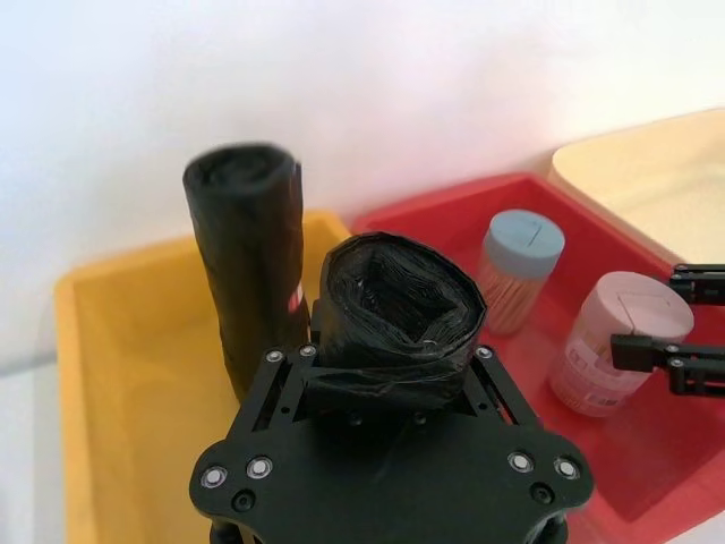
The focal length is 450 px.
Q: Depth estimate for point column 514, row 212, please. Report lengths in mm. Roughly is fine.
A: About 324 mm.
Q: depth of the garbage bag at pixel column 395, row 312
Report lengths in mm. Roughly is fine.
A: About 152 mm.
Q: At what distance from the camera does point column 605, row 96 appear? Report lengths in mm. Roughly is fine.
A: About 415 mm.
